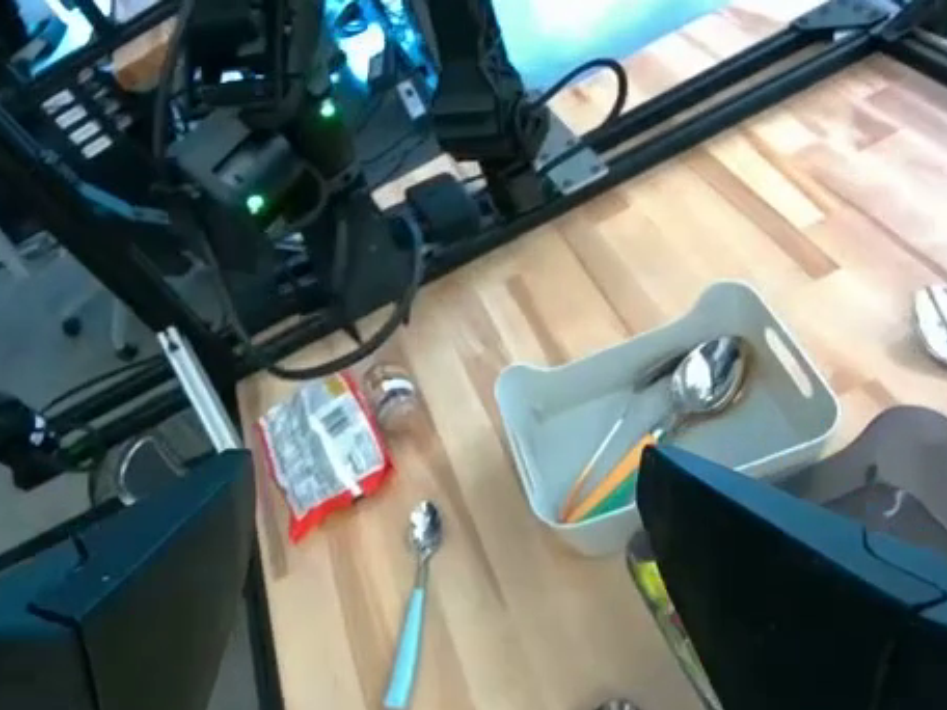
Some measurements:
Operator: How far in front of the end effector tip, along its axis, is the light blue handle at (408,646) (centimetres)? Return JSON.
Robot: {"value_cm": 29}
